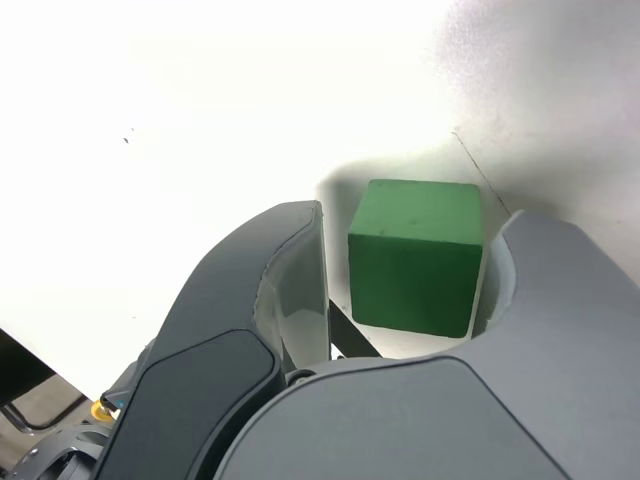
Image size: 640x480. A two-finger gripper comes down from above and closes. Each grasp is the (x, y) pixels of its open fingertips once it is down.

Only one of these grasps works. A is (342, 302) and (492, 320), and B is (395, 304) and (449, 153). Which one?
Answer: B

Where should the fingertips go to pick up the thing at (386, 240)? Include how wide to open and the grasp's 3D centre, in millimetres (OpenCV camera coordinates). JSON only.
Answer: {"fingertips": [[339, 231], [502, 246]], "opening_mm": 61, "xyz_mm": [38, -1, 150]}

